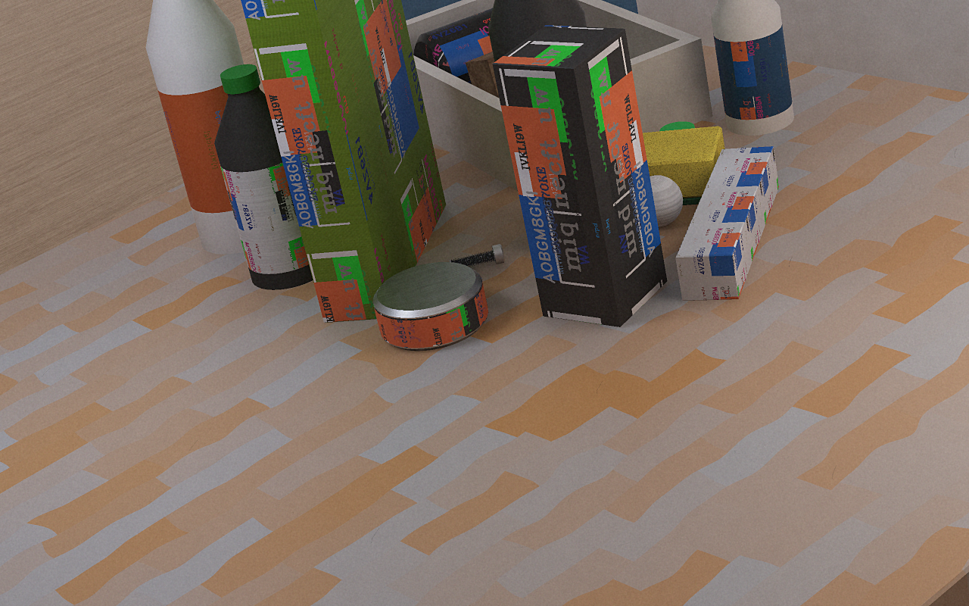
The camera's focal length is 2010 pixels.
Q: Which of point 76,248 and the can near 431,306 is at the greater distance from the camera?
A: Point 76,248
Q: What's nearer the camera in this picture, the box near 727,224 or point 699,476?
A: Point 699,476
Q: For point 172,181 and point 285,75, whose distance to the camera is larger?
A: Point 172,181
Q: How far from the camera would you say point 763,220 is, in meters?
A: 1.58 m
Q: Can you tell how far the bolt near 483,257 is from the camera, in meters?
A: 1.62 m
